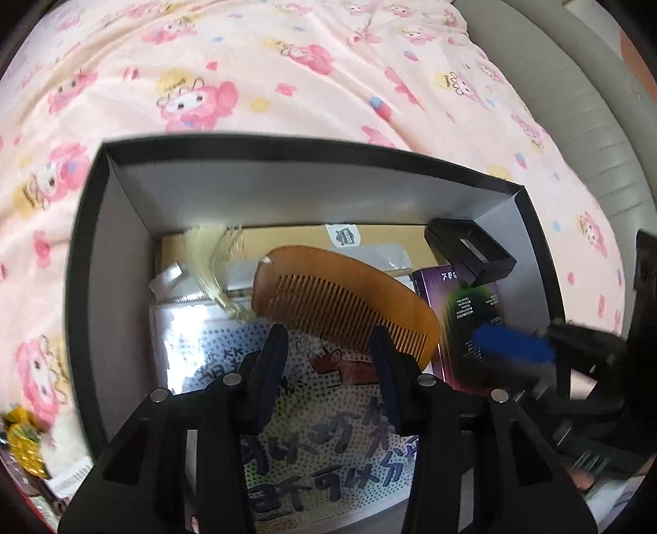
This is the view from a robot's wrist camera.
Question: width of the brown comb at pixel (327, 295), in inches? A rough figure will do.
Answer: 2 in

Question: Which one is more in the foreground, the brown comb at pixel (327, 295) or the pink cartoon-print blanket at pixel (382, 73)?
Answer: The brown comb

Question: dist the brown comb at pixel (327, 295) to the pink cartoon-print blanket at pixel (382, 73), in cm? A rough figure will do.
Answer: 29 cm

